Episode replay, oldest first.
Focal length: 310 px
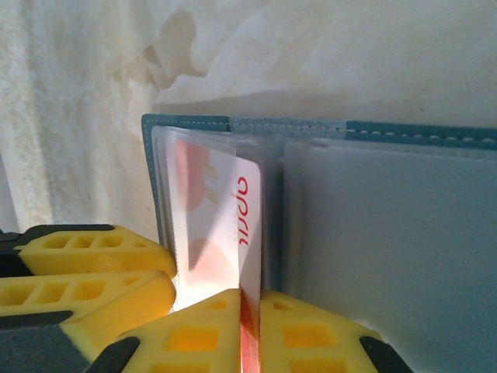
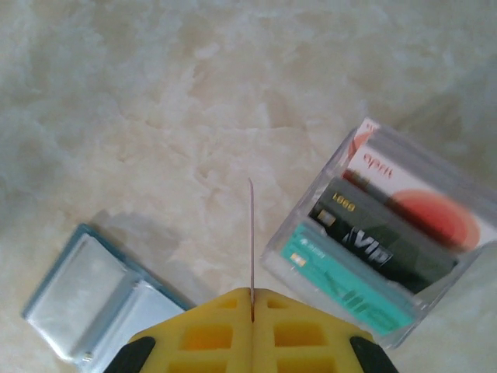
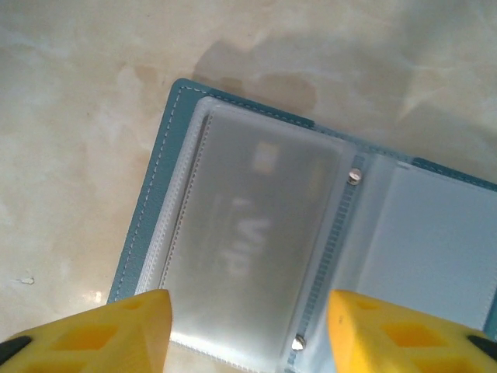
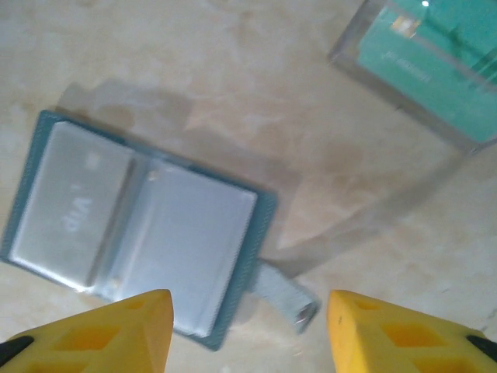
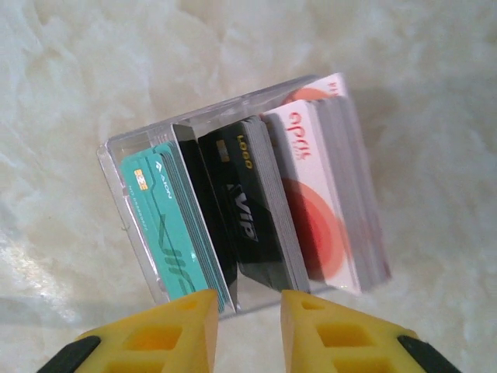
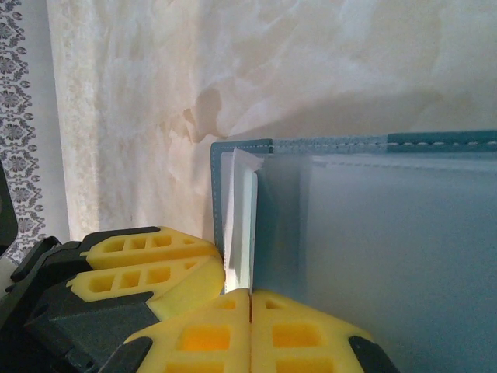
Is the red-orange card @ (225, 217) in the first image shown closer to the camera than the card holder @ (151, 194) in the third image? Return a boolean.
true
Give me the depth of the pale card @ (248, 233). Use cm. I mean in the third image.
11.8 cm
